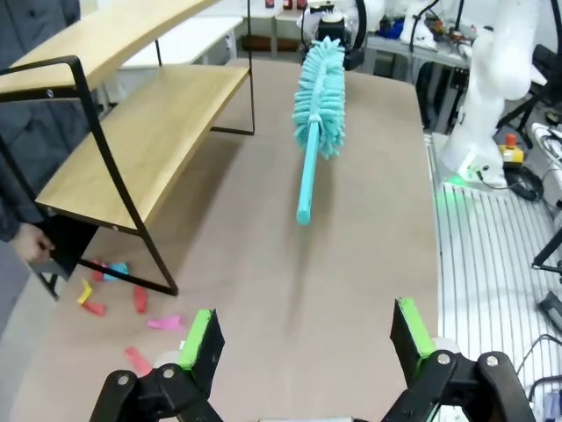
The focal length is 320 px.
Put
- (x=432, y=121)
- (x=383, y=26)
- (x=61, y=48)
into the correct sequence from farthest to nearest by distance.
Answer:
(x=432, y=121), (x=383, y=26), (x=61, y=48)

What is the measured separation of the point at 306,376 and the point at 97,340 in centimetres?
30.6

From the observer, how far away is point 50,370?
0.350m

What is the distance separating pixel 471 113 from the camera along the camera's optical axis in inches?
27.90

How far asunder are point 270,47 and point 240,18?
80.98 inches

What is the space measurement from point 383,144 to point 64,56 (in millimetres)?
641

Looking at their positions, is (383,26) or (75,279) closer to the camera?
(75,279)

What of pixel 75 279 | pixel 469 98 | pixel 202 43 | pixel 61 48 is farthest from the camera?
pixel 202 43

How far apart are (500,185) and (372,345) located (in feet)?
2.326

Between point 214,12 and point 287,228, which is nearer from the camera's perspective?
point 287,228

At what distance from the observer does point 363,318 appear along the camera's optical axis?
0.431 m

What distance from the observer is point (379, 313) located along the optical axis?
0.435 metres

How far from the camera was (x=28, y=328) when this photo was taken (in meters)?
1.171

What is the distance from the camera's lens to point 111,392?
3.21 inches

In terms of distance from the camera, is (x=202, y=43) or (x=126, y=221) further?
(x=202, y=43)

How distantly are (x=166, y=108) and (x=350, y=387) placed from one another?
497 millimetres

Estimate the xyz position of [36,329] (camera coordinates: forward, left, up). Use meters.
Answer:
(1.175, 1.232, -0.557)

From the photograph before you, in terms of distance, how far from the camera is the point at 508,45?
0.477 metres

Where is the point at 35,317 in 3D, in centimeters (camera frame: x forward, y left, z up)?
(121.4, 126.4, -51.1)

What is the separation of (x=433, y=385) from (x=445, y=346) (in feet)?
0.084

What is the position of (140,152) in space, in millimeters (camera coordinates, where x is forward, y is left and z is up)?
(406, 199, 90)

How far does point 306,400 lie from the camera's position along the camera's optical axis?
35.8 cm

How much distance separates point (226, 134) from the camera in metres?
0.692
